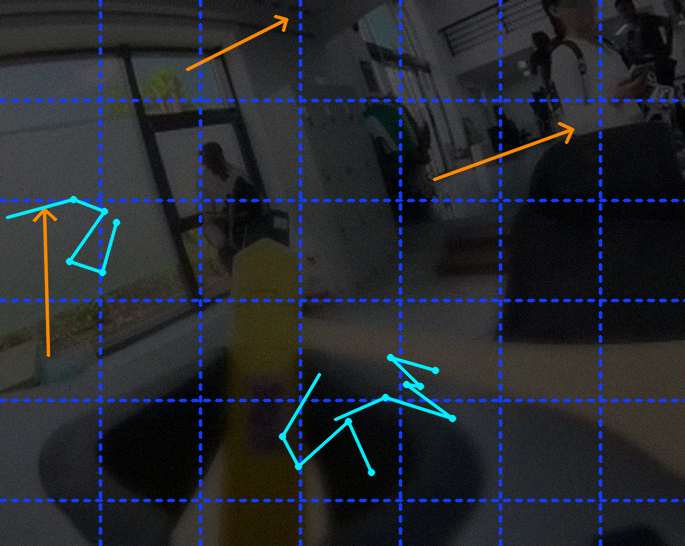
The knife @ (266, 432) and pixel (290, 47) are 11.5 feet apart.
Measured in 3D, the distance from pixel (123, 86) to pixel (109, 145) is 1.7 feet.
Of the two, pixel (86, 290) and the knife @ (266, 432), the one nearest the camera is the knife @ (266, 432).
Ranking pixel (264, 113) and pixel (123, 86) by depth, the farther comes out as pixel (264, 113).
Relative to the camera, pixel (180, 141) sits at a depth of 6.8 feet.
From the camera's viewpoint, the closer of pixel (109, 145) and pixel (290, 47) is pixel (109, 145).
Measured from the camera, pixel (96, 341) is 5.8 feet away.
